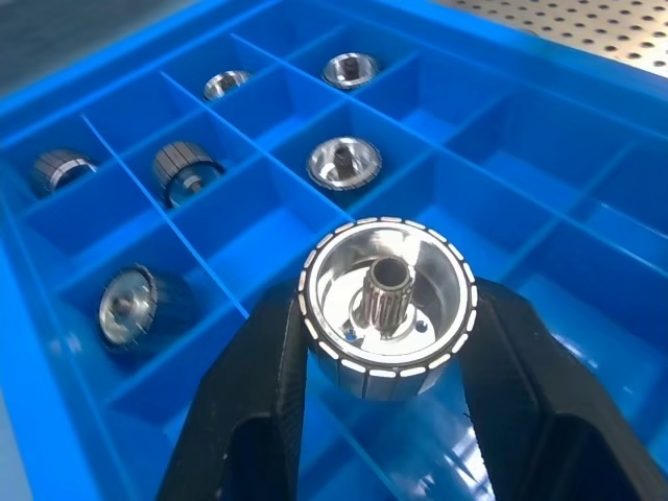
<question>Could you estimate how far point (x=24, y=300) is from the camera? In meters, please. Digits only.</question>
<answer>0.130</answer>
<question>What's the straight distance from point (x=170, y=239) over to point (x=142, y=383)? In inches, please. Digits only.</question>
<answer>2.6</answer>
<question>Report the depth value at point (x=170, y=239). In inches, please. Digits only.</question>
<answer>7.0</answer>
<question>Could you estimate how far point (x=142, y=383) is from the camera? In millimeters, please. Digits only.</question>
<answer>134</answer>
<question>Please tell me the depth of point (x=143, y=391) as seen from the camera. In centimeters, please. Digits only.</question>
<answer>13.6</answer>
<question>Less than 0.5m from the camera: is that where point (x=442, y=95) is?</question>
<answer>Yes.</answer>
